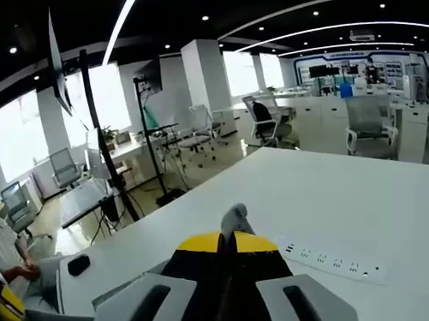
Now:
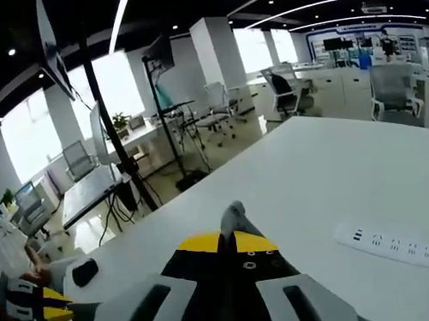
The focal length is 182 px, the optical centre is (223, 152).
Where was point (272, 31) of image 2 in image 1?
[261, 55]
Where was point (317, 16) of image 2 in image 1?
[305, 43]
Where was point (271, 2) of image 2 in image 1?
[261, 28]
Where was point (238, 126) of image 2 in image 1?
[219, 148]
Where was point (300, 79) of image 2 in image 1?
[281, 107]
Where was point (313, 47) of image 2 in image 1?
[300, 73]
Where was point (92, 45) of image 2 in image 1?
[88, 55]
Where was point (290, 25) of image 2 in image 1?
[279, 50]
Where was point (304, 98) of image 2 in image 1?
[282, 126]
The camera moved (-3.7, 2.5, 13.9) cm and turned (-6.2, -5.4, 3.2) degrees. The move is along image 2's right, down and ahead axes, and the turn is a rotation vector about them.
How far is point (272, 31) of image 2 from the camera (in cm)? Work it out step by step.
Match in image 1: (261, 55)
Lens distortion: too large to triangulate
Depth ≈ 502.7 cm
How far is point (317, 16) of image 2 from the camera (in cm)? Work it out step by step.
Match in image 1: (305, 43)
Lens distortion: too large to triangulate
Depth ≈ 435.1 cm
